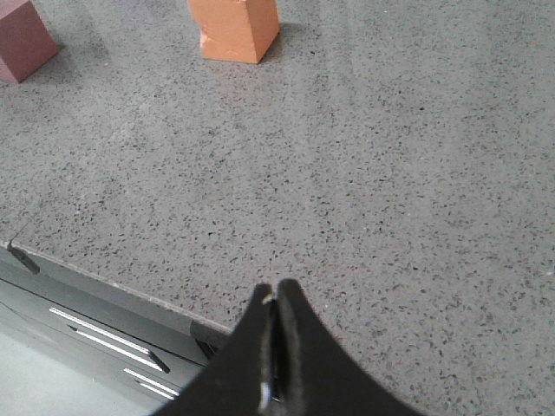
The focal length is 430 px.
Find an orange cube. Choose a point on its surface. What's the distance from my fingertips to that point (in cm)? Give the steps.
Where the fingertips would meet: at (285, 315), depth ≈ 11.7 cm
Orange cube: at (239, 29), depth ≈ 38.8 cm
Forward = object depth − fingertip depth = 38.8 − 11.7 = 27.1 cm
Right of the fingertips ≈ -3.5 cm
Down from the fingertips ≈ -18.4 cm
Distance = √(forward² + right² + down²) = √(27.1² + (-3.5)² + (-18.4)²) = 32.9 cm
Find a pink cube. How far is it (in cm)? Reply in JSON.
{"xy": [28, 45], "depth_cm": 43.8}
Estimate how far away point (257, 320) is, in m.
0.091
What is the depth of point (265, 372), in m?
0.073
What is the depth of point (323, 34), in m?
0.429
